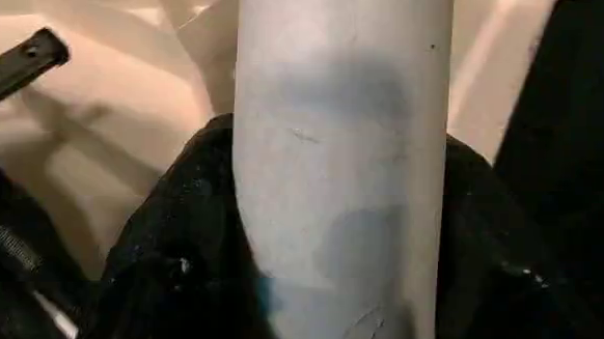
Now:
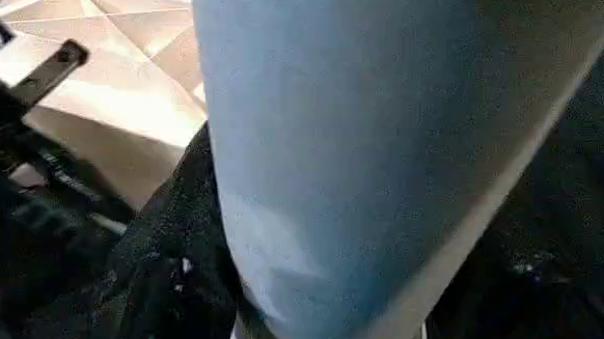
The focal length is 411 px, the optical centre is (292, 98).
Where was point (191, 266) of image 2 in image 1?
on the gripper
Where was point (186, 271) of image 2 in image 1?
on the gripper
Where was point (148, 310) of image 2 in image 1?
on the gripper
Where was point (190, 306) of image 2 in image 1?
on the gripper
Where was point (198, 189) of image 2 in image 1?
on the gripper
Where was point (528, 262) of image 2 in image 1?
on the gripper
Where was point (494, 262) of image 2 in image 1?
on the gripper
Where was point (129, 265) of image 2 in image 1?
on the gripper
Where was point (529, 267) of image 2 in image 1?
on the gripper
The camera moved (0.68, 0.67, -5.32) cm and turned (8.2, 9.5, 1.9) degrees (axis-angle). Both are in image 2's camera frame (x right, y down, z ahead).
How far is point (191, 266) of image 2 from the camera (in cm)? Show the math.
Same point in image 1: it moves with the camera, so can't triangulate
Depth ≈ 6.7 cm
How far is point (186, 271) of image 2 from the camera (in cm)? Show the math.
Same point in image 1: it moves with the camera, so can't triangulate
Depth ≈ 6.6 cm
